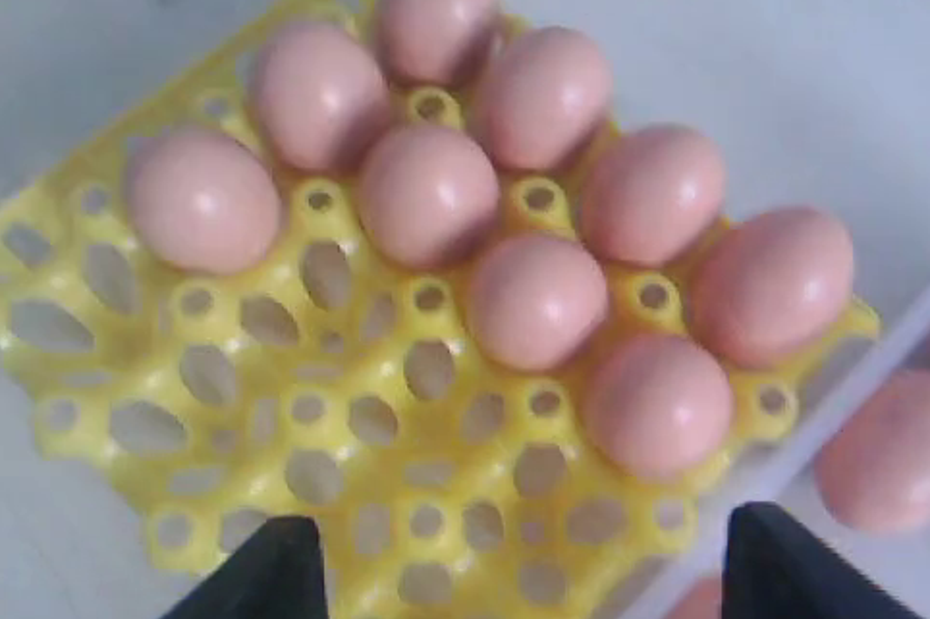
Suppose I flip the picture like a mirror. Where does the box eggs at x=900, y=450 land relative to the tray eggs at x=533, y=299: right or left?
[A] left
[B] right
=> A
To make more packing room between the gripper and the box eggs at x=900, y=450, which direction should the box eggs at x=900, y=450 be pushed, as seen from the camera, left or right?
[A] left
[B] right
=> B
